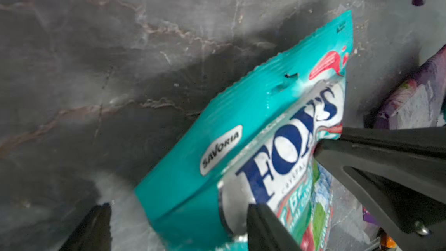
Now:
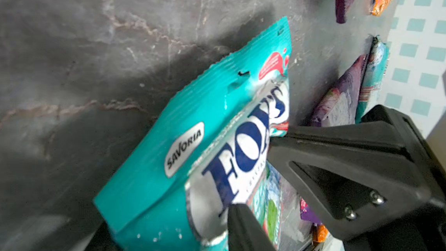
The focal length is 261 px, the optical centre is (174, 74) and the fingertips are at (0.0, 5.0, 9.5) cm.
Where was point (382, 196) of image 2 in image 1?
out of view
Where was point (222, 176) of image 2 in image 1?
[257, 178]
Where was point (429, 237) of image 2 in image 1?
out of view
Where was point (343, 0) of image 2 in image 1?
out of view
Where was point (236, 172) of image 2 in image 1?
[272, 175]
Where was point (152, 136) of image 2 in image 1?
[189, 138]
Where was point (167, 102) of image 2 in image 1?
[205, 104]
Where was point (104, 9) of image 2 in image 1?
[138, 19]
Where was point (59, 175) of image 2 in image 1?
[104, 163]
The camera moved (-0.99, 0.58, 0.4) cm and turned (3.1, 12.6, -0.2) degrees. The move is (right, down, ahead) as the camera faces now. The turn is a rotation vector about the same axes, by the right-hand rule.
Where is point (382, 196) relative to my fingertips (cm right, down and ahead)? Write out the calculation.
Same point in image 1: out of view, so can't triangulate
Estimated depth ≈ 14.0 cm
Right of the camera ≈ 11.2 cm
Down from the camera ≈ 6.1 cm
From the fingertips = (right, down, depth) - fingertips = (11.2, 6.1, 14.0) - (0.0, 5.0, 9.5) = (11.2, 1.1, 4.5) cm
Is that point where the fingertips would close? no
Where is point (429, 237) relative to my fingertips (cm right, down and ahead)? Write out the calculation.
Same point in image 1: out of view, so can't triangulate
Estimated depth ≈ 14.0 cm
Right of the camera ≈ 13.7 cm
Down from the camera ≈ 8.2 cm
From the fingertips = (right, down, depth) - fingertips = (13.7, 8.2, 14.0) - (0.0, 5.0, 9.5) = (13.7, 3.2, 4.5) cm
Is that point where the fingertips would close? no
